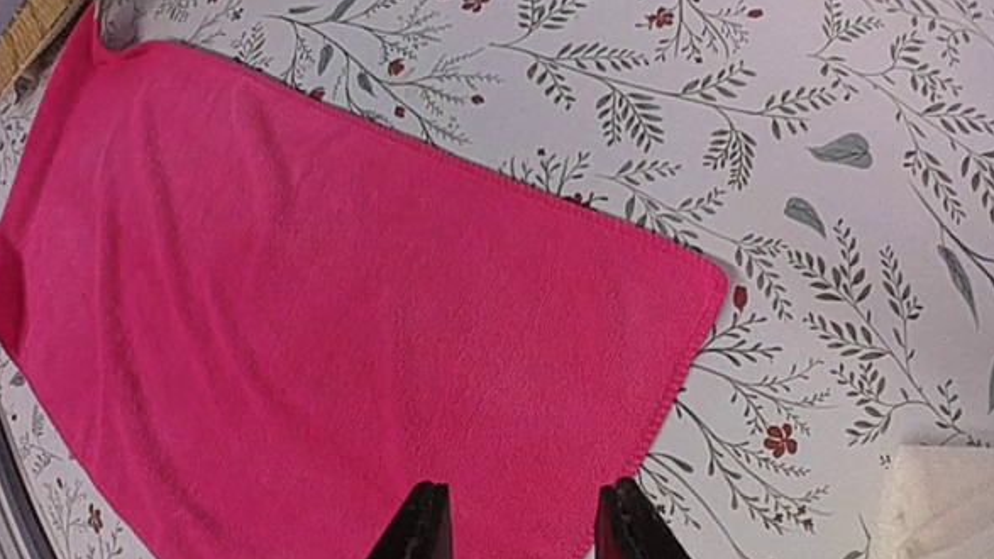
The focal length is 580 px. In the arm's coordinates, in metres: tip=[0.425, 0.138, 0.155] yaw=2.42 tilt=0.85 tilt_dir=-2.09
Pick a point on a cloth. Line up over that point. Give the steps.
Cloth: pixel (966, 525)
Where the gripper would land: (600, 459)
Gap right in the image ≈ 0.136 m
Gap up in the image ≈ -0.041 m
Image right, in the arm's axes = (cos(yaw), sin(yaw)) = (cos(2.42), sin(2.42)) = (-0.751, 0.661)
Image up, in the arm's axes = (-sin(yaw), cos(yaw)) = (-0.661, -0.751)
Move = gap right × image right + gap up × image up = 0.136 × (-0.751, 0.661) + (-0.041) × (-0.661, -0.751) = (-0.075, 0.121) m
Goal = tip + move = (0.425, 0.138) + (-0.075, 0.121) = (0.350, 0.259) m
Length of the move = √((-0.075)² + 0.121²) = 0.142 m
Lined up to begin with (within 0.02 m)? 0.142 ≥ 0.02, so no
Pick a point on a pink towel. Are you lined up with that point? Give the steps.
Pink towel: pixel (278, 314)
Where the gripper would land: (600, 459)
Gap right in the image ≈ -0.161 m
Gap up in the image ≈ 0.071 m
Image right, in the arm's axes = (cos(yaw), sin(yaw)) = (cos(2.42), sin(2.42)) = (-0.751, 0.661)
Image up, in the arm's axes = (-sin(yaw), cos(yaw)) = (-0.661, -0.751)
Move = gap right × image right + gap up × image up = -0.161 × (-0.751, 0.661) + 0.071 × (-0.661, -0.751) = (0.074, -0.160) m
Goal = tip + move = (0.425, 0.138) + (0.074, -0.160) = (0.499, -0.022) m
Length of the move = √(0.074² + (-0.160)²) = 0.176 m
Lined up (within 0.02 m)? 0.176 ≥ 0.02, so no
